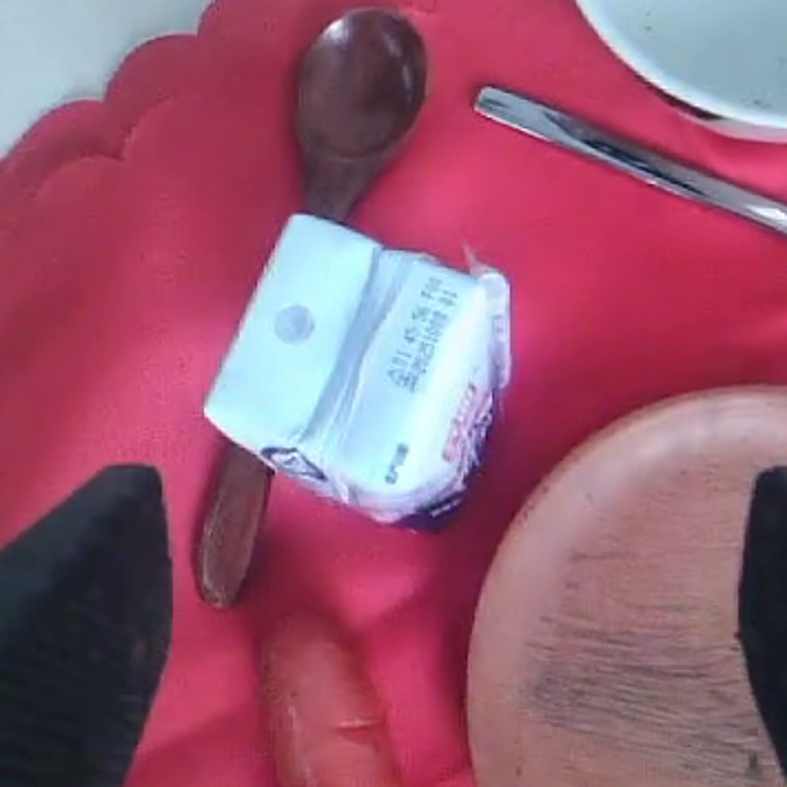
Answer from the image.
The Euclidean distance from the gripper fingertips to the milk carton located at (369, 375) is 89mm.
The Euclidean distance from the gripper fingertips to the wooden plate located at (657, 606) is 173mm.
